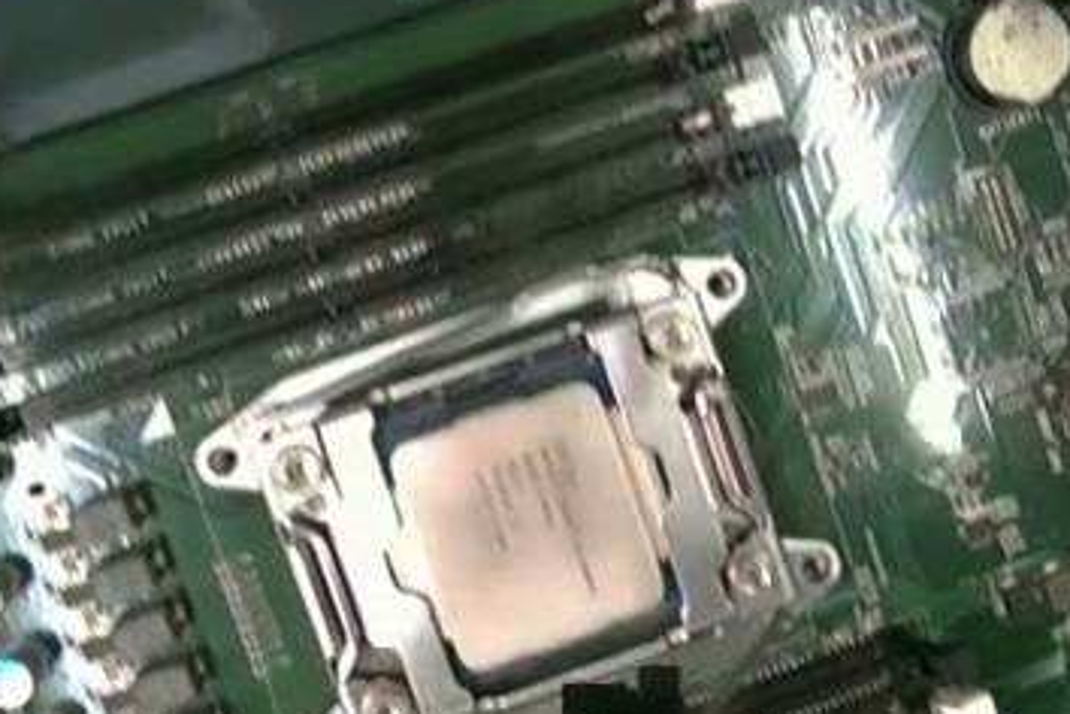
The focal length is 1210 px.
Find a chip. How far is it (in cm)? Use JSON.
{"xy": [533, 537], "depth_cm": 20.9}
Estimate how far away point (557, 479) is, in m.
0.209
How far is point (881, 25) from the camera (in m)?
0.222
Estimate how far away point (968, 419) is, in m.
0.225
